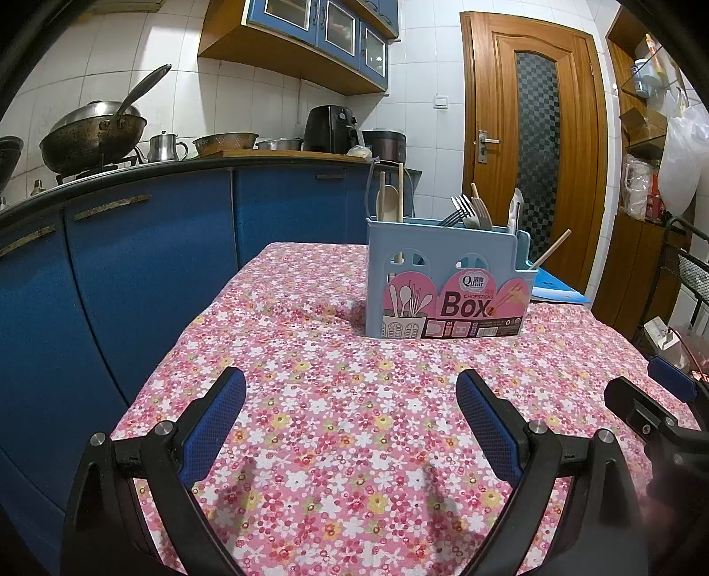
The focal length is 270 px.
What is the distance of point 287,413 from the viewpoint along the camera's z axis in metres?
0.171

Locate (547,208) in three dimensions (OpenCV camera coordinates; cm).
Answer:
(103.9, -46.8, 114.2)

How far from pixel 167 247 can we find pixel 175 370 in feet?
1.163

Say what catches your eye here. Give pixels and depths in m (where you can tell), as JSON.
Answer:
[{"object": "floral tablecloth", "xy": [346, 398], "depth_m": 0.189}, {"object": "wooden door", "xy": [536, 141], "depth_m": 1.021}, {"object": "wok", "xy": [93, 133]}, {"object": "wooden spoon", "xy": [389, 204], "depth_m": 0.270}, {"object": "light blue utensil box", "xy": [448, 283], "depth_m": 0.240}]

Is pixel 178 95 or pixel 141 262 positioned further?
pixel 178 95

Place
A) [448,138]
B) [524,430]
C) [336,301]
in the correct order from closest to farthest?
[524,430] < [336,301] < [448,138]

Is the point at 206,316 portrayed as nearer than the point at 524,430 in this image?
No

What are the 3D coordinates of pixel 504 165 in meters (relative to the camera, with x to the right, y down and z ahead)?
(0.785, -0.678, 1.141)

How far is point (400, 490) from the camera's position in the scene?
121 millimetres

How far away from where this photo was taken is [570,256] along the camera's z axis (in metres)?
1.161

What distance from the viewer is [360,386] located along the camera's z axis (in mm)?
201

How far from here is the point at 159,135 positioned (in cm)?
61.0

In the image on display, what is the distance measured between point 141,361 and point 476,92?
1.726 m

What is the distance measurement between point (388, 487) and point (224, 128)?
124.6 cm

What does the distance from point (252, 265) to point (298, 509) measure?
38.7 centimetres

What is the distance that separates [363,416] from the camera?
17.3 centimetres

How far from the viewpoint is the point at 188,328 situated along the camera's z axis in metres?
0.257

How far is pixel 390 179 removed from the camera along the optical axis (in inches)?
46.91
